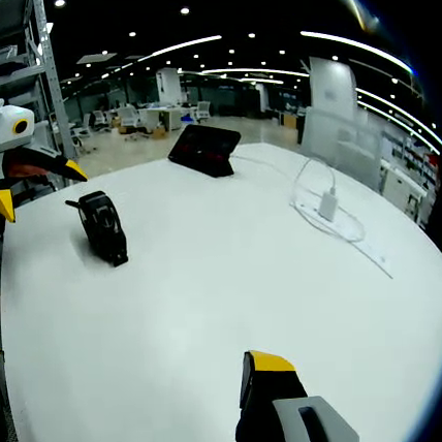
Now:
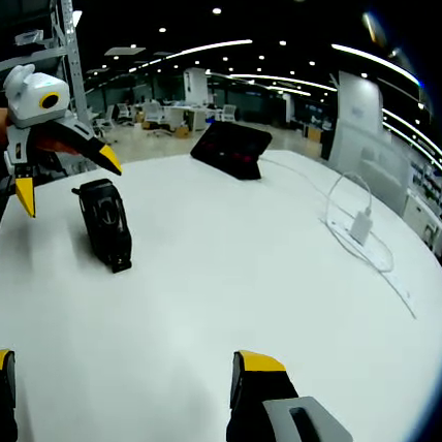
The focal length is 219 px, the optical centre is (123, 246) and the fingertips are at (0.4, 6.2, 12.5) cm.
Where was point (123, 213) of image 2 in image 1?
[117, 217]
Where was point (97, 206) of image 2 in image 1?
[96, 213]
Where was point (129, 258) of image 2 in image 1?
[126, 253]
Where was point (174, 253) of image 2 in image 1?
[162, 246]
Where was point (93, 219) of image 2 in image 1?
[94, 225]
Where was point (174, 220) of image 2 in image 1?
[159, 219]
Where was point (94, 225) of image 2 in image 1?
[95, 230]
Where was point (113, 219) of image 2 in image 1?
[110, 223]
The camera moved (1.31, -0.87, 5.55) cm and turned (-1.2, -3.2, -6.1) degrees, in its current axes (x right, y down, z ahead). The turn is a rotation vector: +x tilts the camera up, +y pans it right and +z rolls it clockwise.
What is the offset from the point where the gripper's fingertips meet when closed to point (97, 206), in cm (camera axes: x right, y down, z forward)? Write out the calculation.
In image 1: (96, 213)
Lens distortion: small
With the camera's turn undone = (96, 213) rotated by (1.2, 3.2, 6.1) degrees = (112, 206)
Disparity in x = 112 − 97 = 15 px
Pixels from centre = 112 − 123 = -11 px
Depth = (focal length × move right − pixels from centre × move ahead) ÷ disparity = (219 × 1.31 − (-11) × 5.55) ÷ 15 = (286.89 − (-61.05)) ÷ 15 = 347.94 ÷ 15 = 23.2 cm
Right of the camera ≈ -2.8 cm
Down from the camera ≈ -4.4 cm
Offset = (right, down, depth) − fingertips = (-2.8, -4.4, 23.2) − (0.4, 6.2, 12.5) = (-3.2, -10.6, 10.7) cm
Between the fingers? no
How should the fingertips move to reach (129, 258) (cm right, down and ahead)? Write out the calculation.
In image 1: (126, 253)
Lens distortion: small
With the camera's turn undone = (126, 253) rotated by (1.2, 3.2, 6.1) degrees = (138, 249)
Disparity in x = 138 − 129 = 9 px, too small to triangulate
Depth ≈ 25.4 cm
Right of the camera = (x − centre x) × depth ÷ focal length = (129 − 123) × 25.4 ÷ 219 = 0.7 cm
Down from the camera = (y − centre y) × depth ÷ focal length = (258 − 246) × 25.4 ÷ 219 = 1.4 cm
Offset = (right, down, depth) − fingertips = (0.7, 1.4, 25.4) − (0.4, 6.2, 12.5) = (0.3, -4.8, 12.9) cm
Between the fingers? no
